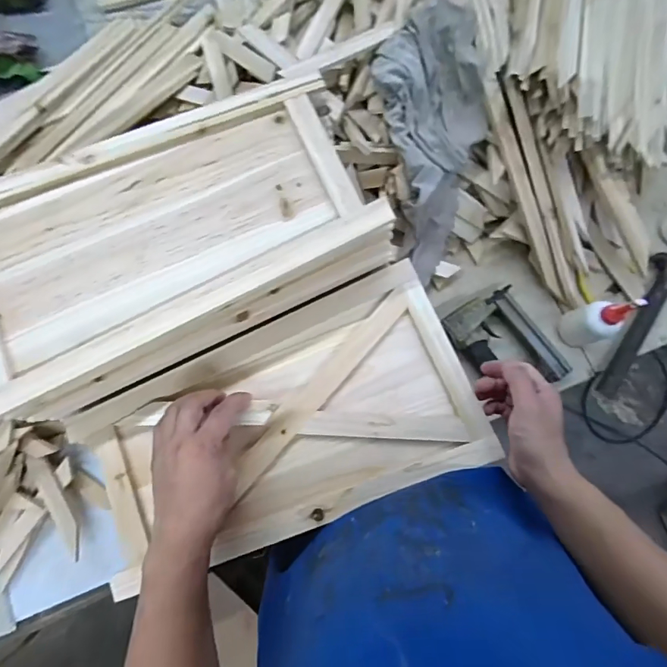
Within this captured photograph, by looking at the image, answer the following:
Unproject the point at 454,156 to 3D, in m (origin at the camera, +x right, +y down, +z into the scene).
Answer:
(0.185, -0.270, 0.668)

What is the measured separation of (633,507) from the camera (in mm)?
1280

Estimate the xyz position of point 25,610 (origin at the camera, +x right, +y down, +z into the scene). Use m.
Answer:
(-0.472, 0.424, 0.670)

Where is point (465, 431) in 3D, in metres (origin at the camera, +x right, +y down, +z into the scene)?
(0.151, 0.113, 0.502)

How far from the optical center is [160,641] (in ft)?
1.180

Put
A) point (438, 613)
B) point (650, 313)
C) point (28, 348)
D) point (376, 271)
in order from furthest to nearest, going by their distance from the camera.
point (650, 313)
point (376, 271)
point (28, 348)
point (438, 613)

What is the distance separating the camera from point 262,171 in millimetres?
487

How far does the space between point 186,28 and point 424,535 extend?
0.881 metres

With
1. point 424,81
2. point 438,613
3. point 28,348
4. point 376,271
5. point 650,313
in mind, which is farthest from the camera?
point 650,313

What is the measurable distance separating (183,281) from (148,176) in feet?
0.433

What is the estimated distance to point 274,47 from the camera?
0.674 meters

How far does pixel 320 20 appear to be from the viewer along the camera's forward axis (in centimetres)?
68.9

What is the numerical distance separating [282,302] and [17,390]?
0.926ft

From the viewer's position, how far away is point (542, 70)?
0.658m

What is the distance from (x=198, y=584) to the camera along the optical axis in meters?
0.393

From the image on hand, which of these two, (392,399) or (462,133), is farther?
(462,133)

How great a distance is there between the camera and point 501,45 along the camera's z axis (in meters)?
0.662

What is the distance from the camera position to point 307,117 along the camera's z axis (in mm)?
488

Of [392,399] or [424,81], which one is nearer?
[392,399]

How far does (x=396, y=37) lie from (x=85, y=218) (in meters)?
0.496

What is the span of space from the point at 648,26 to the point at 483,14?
280 millimetres

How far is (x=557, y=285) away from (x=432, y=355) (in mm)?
343

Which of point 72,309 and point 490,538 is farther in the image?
point 72,309
